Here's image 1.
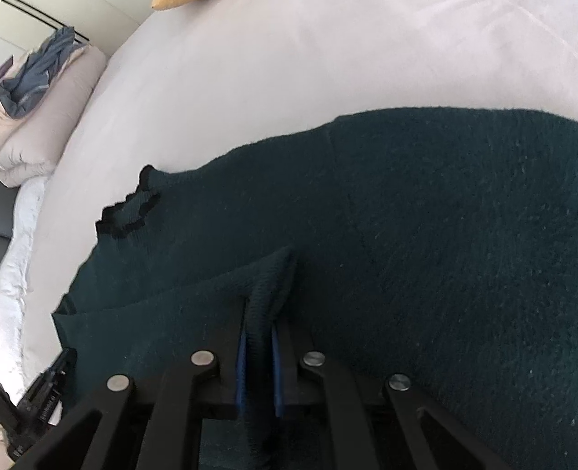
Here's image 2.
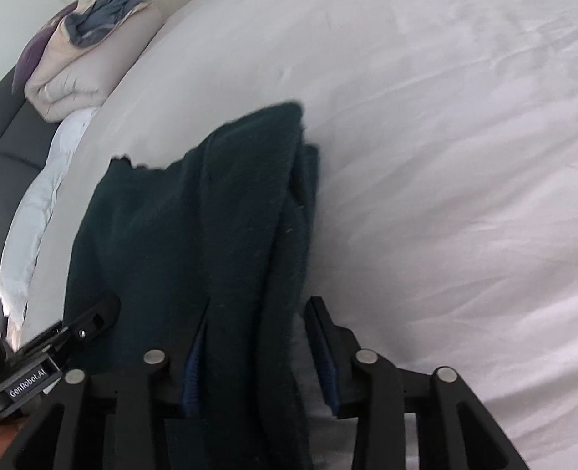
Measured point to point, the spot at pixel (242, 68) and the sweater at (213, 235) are 10 inches apart.
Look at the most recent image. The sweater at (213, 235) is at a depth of 5 inches.
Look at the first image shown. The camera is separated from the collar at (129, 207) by 9 inches.
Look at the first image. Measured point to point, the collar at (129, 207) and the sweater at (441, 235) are 10 inches apart.
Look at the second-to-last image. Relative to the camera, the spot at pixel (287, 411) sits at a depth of 3 inches.
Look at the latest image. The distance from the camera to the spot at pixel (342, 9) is 9 inches.
